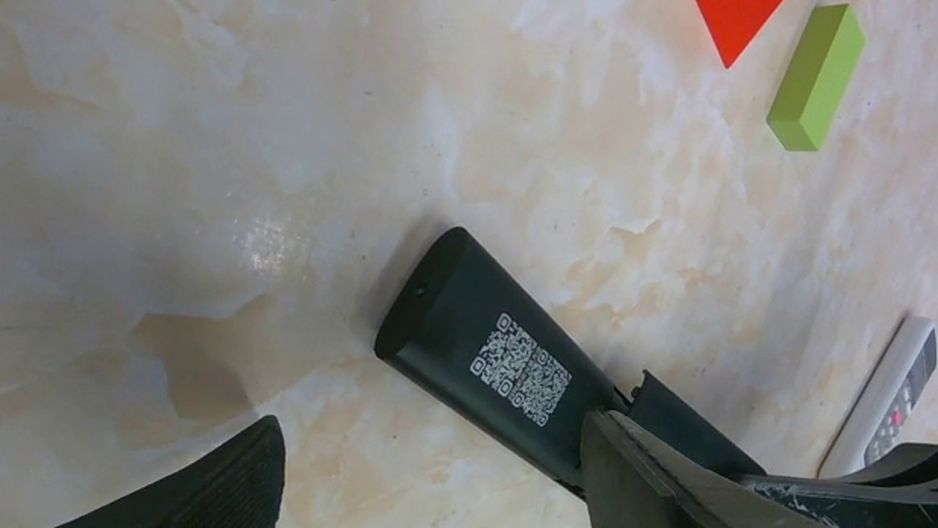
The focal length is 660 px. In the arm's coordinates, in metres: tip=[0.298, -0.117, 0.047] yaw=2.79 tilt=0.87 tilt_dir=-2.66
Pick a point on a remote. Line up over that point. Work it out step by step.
Remote: at (905, 366)
Where the gripper would land: (364, 389)
Offset right in the picture: about 0.387 m
Offset up in the picture: about -0.064 m, after correcting for the viewing angle (in raw pixels, the point is above the landing spot)
Picture right, in the arm's axes = (cos(yaw), sin(yaw)) = (cos(2.79), sin(2.79)) = (-0.939, 0.344)
Picture up, in the arm's axes = (-sin(yaw), cos(yaw)) = (-0.344, -0.939)
Move = offset right * picture right + offset up * picture up = 0.387 * (-0.939, 0.344) + (-0.064) * (-0.344, -0.939) = (-0.341, 0.193) m
New position = tip + move = (0.298, -0.117) + (-0.341, 0.193) = (-0.043, 0.076) m
Length of the move = sqrt((-0.341)^2 + 0.193^2) = 0.392 m
Lined up to begin with (within 0.02 m)? 0.392 >= 0.02, so no
